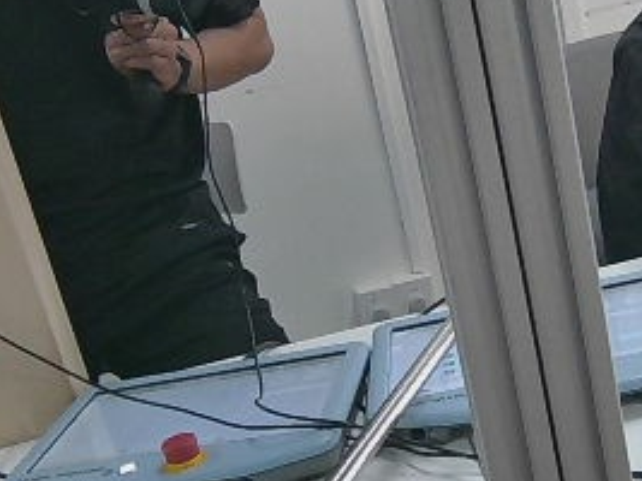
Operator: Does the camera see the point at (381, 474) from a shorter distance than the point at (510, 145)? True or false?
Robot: false
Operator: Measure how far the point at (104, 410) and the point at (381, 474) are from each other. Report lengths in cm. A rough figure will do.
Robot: around 32 cm
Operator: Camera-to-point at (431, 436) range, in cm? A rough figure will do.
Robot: around 91 cm
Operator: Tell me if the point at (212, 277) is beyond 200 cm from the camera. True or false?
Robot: false
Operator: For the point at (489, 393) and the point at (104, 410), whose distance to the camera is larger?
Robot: the point at (104, 410)
